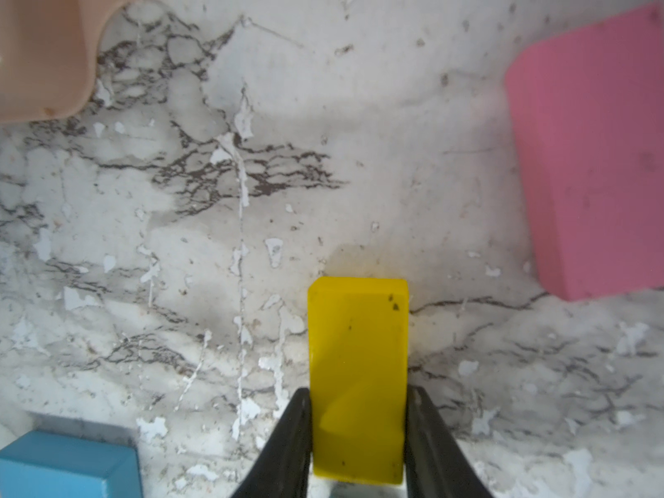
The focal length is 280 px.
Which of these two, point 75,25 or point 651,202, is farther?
point 75,25

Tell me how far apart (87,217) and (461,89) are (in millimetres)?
143

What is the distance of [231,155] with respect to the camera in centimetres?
9.9

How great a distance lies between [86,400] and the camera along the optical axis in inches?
5.24

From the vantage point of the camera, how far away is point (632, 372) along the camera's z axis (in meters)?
0.080

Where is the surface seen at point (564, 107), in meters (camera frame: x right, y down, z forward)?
(0.056, -0.032, 0.063)

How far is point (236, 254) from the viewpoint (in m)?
0.105

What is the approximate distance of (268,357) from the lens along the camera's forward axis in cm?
10.8

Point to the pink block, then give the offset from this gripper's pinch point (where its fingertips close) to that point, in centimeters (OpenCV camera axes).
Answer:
(598,159), offset (5.7, -7.0, -3.2)

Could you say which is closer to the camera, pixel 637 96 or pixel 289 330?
pixel 637 96

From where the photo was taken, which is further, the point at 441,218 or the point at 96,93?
the point at 96,93

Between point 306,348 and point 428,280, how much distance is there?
50 millimetres

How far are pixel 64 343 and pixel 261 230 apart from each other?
0.105 meters

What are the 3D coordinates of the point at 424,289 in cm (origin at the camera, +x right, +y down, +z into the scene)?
(3.1, 1.3, 9.1)

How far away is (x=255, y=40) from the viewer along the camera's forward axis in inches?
3.59

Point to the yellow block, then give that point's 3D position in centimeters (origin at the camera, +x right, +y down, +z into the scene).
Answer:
[358,345], at (0.8, 2.6, 8.1)

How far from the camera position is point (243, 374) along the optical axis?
0.112 metres

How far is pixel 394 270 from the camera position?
92 mm

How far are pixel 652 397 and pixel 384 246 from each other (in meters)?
0.094
